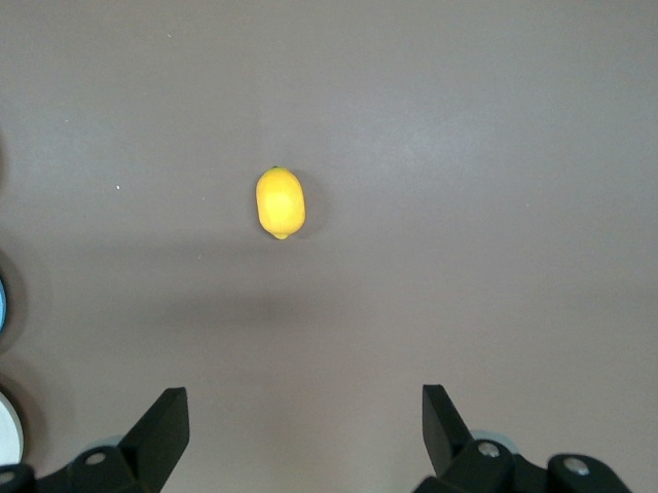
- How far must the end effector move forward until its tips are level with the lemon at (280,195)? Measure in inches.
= 13.0
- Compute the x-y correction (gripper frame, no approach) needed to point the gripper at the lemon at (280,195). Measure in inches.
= left: 1.9 and up: 3.4
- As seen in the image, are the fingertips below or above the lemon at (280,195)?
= below
